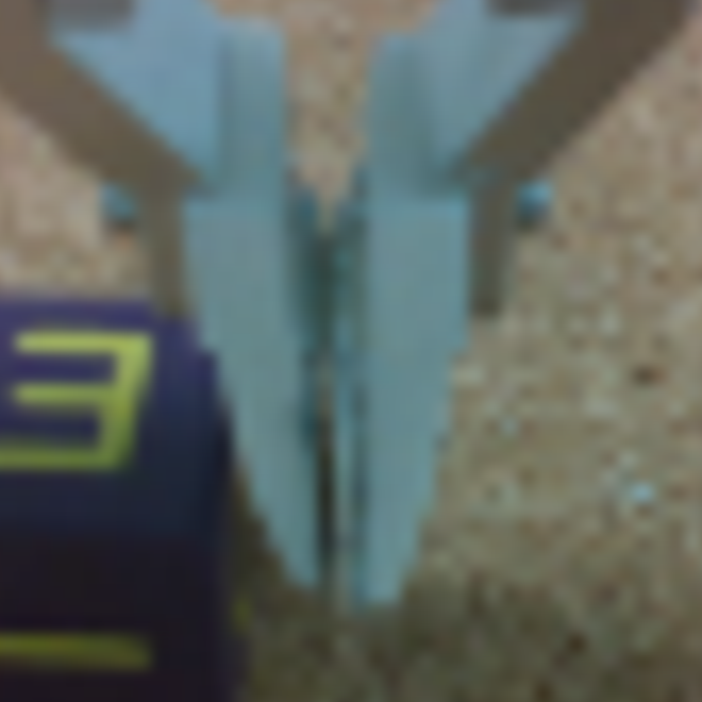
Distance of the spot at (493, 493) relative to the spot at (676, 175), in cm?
7.5 centimeters
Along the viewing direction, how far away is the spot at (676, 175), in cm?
26.9 centimeters
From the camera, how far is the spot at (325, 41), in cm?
30.0 centimeters
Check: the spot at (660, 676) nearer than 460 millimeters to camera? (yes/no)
yes
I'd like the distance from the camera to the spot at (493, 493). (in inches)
8.6 inches
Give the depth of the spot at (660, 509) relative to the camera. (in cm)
21.6 centimeters
